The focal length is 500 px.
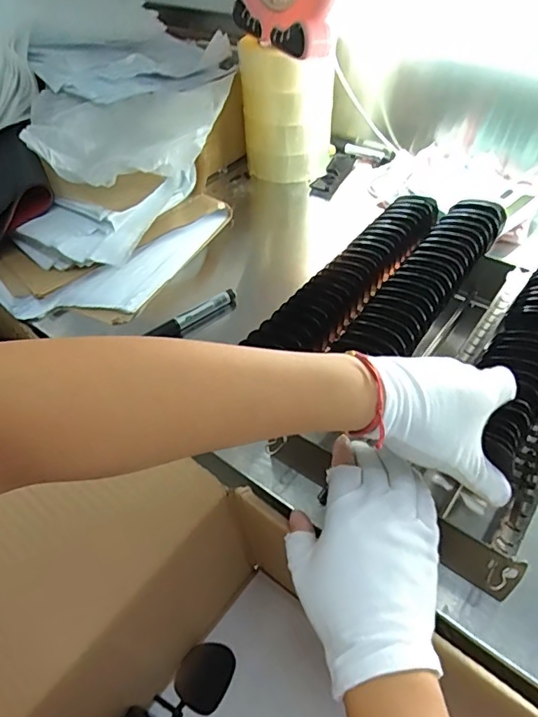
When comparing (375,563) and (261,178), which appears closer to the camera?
(375,563)

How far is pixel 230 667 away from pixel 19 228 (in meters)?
0.55

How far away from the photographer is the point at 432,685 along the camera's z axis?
256 millimetres

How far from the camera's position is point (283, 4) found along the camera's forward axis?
0.65m

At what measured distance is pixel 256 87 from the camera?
73.1 centimetres

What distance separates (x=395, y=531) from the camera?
304 mm

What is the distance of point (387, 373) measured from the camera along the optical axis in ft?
0.95

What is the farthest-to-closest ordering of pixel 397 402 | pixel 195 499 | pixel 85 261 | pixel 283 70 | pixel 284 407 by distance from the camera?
1. pixel 283 70
2. pixel 85 261
3. pixel 195 499
4. pixel 397 402
5. pixel 284 407

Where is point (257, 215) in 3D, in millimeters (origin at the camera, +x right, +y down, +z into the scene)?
(-19, -233, 809)

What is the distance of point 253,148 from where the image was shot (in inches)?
31.78

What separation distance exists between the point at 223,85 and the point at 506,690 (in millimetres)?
740

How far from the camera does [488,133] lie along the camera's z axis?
777 mm

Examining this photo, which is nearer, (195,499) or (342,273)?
(195,499)

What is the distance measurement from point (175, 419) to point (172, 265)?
44.6 centimetres

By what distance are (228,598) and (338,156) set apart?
700 millimetres

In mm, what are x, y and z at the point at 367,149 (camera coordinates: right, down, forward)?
(167, -356, 844)

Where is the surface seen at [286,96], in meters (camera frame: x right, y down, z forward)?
(0.026, -0.378, 0.715)

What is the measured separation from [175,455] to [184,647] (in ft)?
0.95

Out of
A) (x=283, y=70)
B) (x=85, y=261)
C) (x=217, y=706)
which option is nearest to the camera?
(x=217, y=706)

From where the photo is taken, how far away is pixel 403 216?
530 mm

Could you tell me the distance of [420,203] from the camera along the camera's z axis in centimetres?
54.4

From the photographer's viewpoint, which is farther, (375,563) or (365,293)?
(365,293)

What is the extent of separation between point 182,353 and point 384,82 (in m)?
0.77
